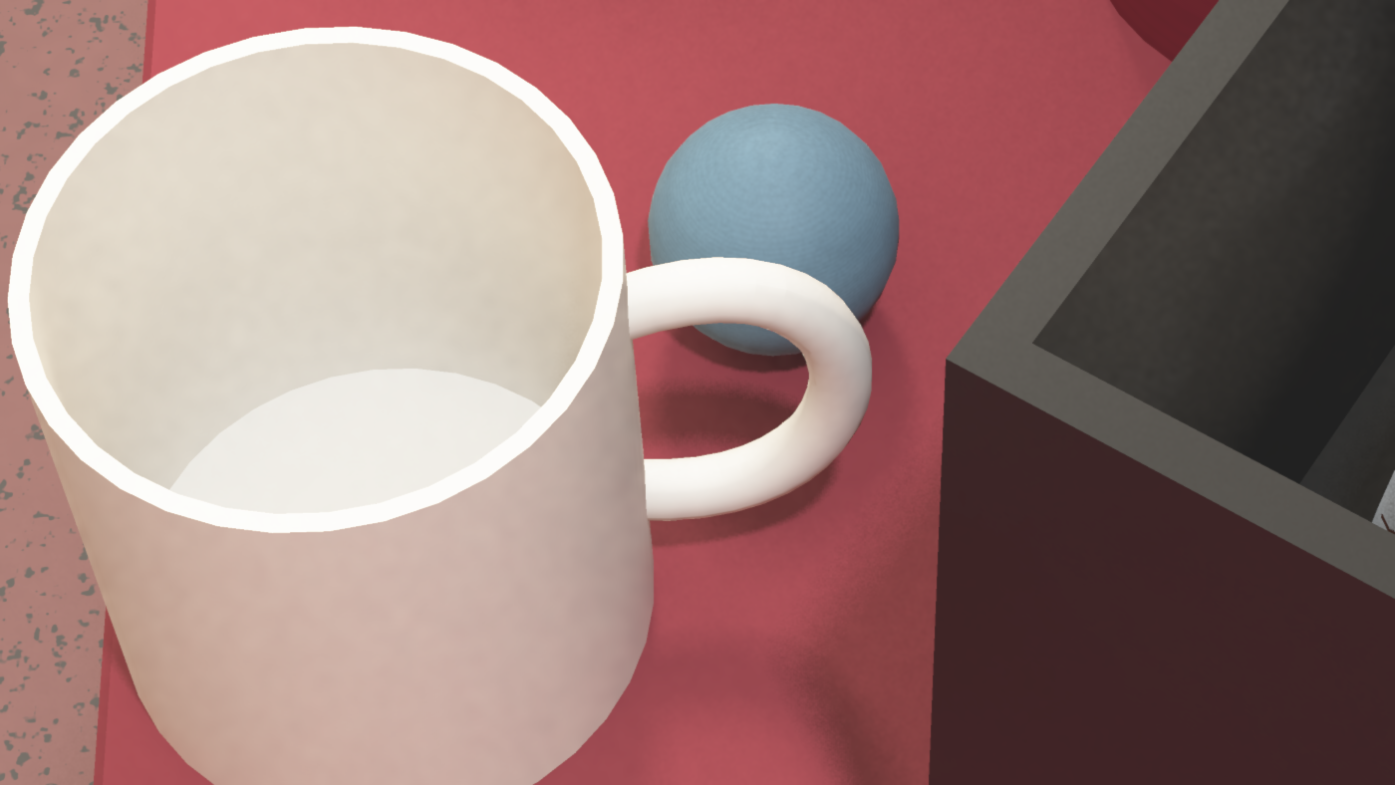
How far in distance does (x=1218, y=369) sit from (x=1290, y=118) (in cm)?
4.7

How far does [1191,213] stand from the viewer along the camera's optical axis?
1.437 feet

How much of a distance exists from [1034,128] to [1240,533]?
0.248 m

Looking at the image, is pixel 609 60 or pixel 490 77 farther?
pixel 609 60

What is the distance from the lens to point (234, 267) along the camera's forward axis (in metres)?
0.568

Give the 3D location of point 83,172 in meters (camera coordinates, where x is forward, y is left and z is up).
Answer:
(0.521, 0.091, 0.033)

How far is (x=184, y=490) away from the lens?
1.944ft

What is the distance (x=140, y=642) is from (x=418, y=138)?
0.292 ft

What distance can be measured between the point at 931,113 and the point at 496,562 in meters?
0.167

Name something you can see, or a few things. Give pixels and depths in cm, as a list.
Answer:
- ball (778, 208): 57.5 cm

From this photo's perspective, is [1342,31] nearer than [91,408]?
Yes

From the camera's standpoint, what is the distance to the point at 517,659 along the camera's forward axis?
1.740 feet

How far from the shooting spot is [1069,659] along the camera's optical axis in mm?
440

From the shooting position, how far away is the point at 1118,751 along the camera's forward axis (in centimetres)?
45.1

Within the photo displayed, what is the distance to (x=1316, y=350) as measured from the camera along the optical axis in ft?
1.790

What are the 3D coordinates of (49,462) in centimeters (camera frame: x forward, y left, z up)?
(156.4, 29.0, -3.1)

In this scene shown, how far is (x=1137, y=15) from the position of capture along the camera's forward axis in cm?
64.0

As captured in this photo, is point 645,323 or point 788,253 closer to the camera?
point 645,323
